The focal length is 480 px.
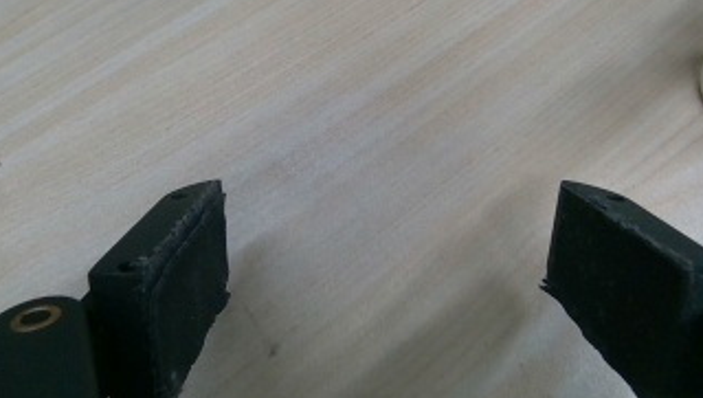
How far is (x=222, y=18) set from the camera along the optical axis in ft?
0.45

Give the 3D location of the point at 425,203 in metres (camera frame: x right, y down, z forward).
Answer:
(0.018, 0.001, 0.119)

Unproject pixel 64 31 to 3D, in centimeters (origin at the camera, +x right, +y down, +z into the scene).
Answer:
(-8.3, -4.8, 13.3)

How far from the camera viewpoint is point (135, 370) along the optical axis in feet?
0.21

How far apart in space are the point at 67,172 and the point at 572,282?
0.12m

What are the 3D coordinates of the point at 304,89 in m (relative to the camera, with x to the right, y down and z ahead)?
(-0.013, -0.030, 0.129)

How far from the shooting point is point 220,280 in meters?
0.10

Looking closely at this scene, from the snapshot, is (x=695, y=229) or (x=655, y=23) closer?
(x=695, y=229)

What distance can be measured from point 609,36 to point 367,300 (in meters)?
0.11

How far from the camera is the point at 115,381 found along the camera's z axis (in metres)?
0.07

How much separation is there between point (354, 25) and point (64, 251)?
0.318 ft

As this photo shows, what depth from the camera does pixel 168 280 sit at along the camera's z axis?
68 mm

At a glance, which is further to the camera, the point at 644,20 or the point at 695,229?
the point at 644,20

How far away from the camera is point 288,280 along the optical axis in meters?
0.11

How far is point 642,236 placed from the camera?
0.238 feet

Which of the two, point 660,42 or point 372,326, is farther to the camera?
point 660,42

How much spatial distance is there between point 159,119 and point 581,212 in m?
0.10

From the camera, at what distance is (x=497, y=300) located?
4.40 inches

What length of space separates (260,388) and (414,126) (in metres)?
0.07

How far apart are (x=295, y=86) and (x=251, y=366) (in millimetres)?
72

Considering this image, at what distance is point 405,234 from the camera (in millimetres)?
116
